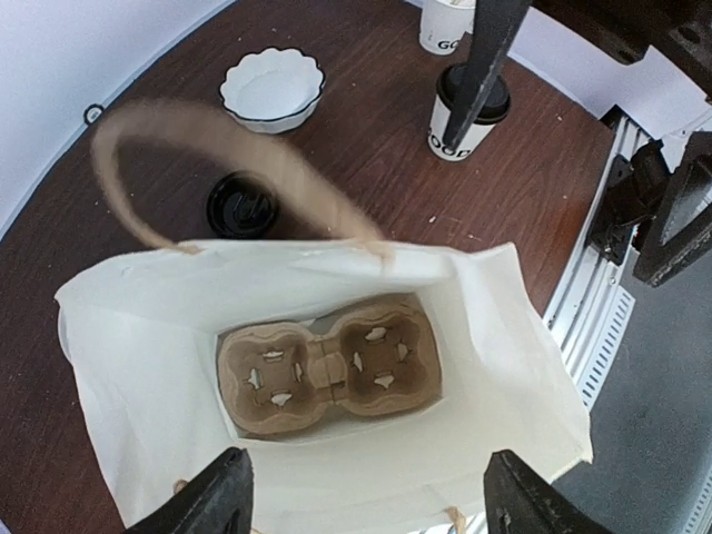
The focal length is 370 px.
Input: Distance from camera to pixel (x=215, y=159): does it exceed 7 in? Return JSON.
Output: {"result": true}
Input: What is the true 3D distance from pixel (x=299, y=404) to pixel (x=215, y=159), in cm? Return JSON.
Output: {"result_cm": 32.1}
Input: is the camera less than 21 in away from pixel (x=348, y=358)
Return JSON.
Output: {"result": true}
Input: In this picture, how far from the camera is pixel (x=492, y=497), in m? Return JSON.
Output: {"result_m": 0.090}
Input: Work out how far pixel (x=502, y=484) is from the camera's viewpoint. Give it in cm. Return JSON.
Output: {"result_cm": 8.2}
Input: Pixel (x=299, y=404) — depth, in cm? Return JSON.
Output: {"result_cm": 37.2}
